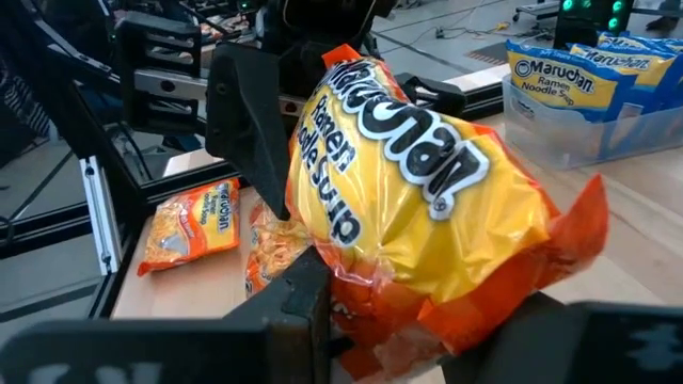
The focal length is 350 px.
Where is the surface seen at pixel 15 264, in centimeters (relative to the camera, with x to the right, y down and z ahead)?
(-169.0, 37.2, 178.1)

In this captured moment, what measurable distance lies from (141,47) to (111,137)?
13.16 inches

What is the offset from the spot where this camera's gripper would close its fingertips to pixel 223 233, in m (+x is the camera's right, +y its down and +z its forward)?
(-0.146, 0.028, 0.287)

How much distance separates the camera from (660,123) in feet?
1.238

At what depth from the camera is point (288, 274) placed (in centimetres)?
7.6

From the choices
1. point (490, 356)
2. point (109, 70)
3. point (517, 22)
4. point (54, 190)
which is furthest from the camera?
point (517, 22)

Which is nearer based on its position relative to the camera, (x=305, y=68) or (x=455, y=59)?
(x=305, y=68)

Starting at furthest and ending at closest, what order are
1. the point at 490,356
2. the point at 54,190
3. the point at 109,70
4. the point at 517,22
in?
the point at 517,22, the point at 54,190, the point at 109,70, the point at 490,356

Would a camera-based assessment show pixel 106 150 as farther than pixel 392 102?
Yes

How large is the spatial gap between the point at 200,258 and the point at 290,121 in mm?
269

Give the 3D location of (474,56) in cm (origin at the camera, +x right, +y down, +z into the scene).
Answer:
(117.4, -121.0, 307.2)

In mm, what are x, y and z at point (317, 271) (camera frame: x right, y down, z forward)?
(-5, 18, 77)

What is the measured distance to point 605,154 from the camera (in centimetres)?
39.5

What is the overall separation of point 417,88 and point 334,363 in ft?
0.596

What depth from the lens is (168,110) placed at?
18.4cm

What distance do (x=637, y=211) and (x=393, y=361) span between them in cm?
37.7

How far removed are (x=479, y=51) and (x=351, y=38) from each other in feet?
11.226

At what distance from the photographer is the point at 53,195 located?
241.5 centimetres

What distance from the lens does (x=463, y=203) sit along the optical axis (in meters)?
0.068

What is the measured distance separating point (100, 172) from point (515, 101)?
0.532m

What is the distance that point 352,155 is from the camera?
90mm

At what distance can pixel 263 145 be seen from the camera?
5.39 inches

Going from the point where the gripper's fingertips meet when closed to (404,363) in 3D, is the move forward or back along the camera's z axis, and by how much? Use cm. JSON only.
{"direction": "back", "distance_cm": 2.8}

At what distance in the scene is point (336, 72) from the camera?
0.399 feet

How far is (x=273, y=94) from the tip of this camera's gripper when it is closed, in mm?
85

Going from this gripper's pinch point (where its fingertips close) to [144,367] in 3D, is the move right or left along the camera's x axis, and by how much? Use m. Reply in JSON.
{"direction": "left", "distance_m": 0.031}
